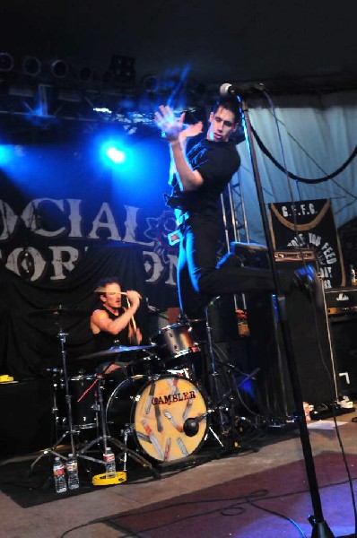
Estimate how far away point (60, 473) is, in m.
3.67
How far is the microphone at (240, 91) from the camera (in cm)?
227.3
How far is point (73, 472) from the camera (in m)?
3.74
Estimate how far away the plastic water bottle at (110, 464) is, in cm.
376.7
